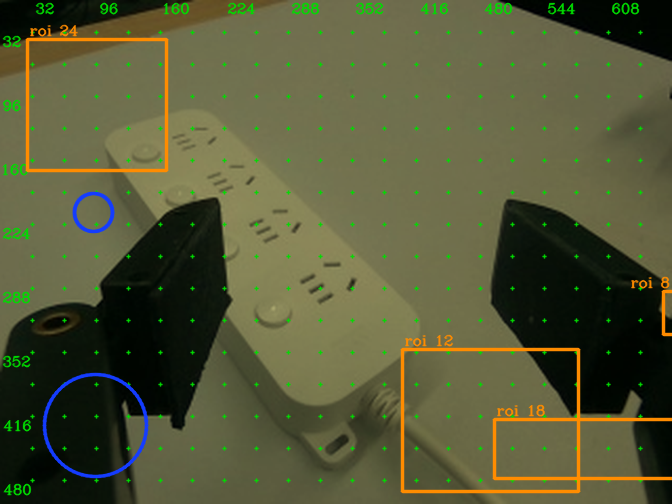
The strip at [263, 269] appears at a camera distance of 8.0 inches.
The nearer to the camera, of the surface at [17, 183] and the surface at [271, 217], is the surface at [271, 217].
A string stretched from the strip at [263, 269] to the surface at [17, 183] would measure 7.1 inches.
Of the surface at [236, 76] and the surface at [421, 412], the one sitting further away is the surface at [236, 76].
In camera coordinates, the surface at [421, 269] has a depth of 10.1 inches.
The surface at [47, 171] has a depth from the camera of 11.0 inches.
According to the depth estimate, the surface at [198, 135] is 10.5 inches from the camera.
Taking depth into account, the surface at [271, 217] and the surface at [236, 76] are 8.5 inches apart.
